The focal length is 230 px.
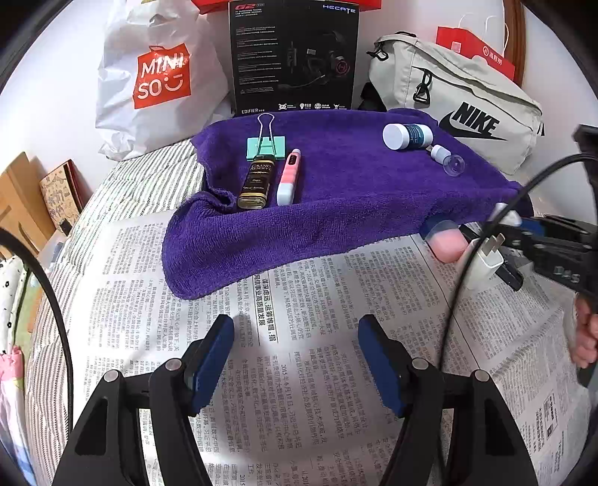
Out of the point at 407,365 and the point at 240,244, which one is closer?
the point at 407,365

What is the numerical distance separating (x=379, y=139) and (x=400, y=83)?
144 mm

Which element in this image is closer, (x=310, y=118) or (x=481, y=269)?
(x=481, y=269)

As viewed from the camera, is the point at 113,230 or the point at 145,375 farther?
the point at 113,230

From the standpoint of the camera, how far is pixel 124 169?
26.3 cm

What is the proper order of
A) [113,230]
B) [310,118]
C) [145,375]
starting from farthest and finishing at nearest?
[310,118]
[113,230]
[145,375]

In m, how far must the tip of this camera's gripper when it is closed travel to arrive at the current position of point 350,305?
0.034

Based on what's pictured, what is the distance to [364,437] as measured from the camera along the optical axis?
80 mm

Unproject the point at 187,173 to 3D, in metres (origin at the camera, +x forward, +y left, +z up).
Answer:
(0.231, 0.124, 0.099)

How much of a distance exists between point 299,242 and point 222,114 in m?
0.320

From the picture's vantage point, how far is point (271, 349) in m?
0.114

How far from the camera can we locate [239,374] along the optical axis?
0.105 meters

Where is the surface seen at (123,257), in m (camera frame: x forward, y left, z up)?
(0.150, 0.141, 0.002)

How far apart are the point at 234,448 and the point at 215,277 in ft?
0.322

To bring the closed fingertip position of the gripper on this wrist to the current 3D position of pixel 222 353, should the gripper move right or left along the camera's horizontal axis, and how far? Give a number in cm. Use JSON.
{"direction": "left", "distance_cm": 3.3}

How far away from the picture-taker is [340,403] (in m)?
0.094

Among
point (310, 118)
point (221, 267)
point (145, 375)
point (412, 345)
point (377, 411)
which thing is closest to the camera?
point (145, 375)

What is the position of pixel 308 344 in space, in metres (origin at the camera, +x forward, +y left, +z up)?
(0.116, -0.007, -0.045)

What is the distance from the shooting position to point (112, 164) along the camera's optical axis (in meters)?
0.280

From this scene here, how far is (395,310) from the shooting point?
0.415ft

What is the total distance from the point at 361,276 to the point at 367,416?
8.5 cm

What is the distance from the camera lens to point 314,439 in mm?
82

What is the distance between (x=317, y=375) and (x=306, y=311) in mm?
37

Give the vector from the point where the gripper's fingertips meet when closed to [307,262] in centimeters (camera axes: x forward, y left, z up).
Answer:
(2.0, -0.8, 3.3)

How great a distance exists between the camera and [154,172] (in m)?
0.243

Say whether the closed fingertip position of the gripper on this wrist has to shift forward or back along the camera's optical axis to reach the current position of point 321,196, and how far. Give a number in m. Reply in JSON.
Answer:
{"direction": "forward", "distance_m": 0.056}

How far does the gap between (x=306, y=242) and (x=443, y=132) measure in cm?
30.7
